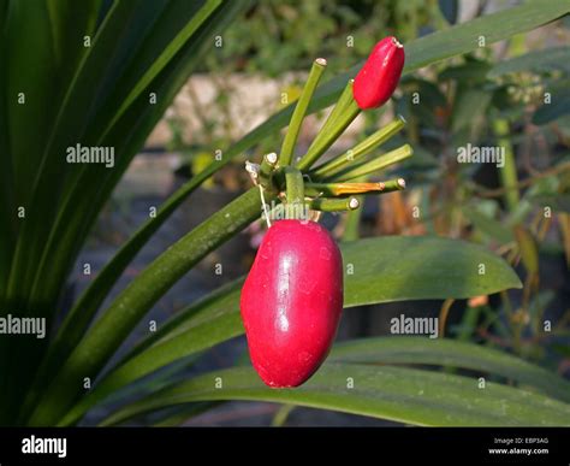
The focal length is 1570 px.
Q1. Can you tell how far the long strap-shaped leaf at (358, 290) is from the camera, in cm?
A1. 38.0 cm

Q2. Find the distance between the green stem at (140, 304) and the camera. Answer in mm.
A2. 360 mm

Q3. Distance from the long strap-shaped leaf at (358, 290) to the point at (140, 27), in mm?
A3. 83 mm

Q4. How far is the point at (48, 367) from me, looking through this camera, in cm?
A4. 39.1 cm

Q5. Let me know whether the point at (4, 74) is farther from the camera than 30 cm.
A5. yes

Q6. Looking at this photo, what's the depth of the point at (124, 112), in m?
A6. 0.362 m

